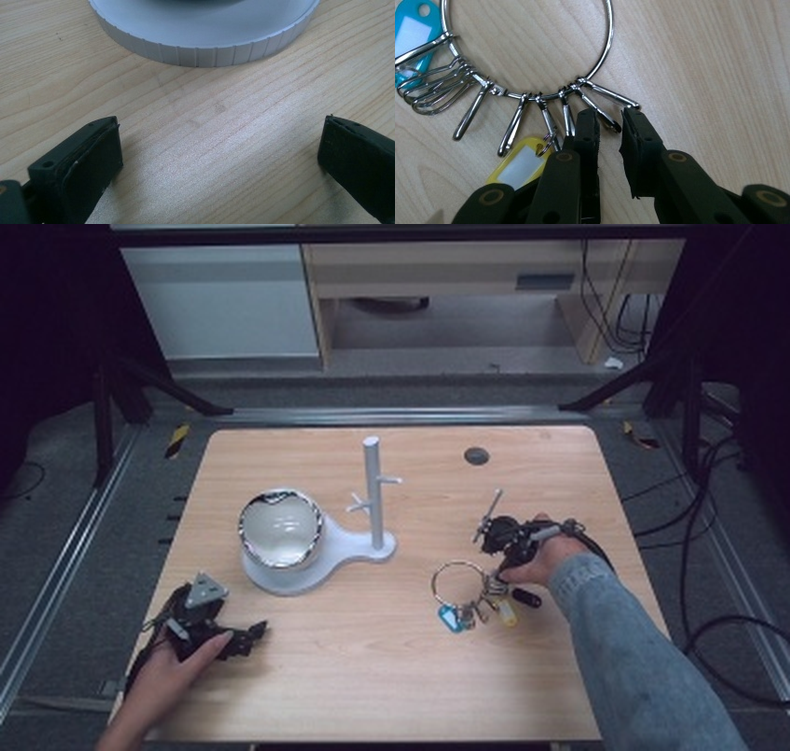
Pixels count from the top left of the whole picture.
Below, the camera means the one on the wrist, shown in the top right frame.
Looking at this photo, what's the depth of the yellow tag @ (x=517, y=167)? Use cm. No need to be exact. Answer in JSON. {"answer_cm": 12}
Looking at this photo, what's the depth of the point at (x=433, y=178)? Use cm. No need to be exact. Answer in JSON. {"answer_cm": 12}
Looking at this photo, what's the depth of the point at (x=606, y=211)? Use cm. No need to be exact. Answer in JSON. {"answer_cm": 13}
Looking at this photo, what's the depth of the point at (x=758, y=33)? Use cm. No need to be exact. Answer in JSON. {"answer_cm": 12}
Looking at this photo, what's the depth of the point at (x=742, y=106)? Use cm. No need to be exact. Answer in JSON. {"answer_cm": 12}
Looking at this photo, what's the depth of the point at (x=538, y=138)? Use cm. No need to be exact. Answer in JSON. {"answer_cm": 12}
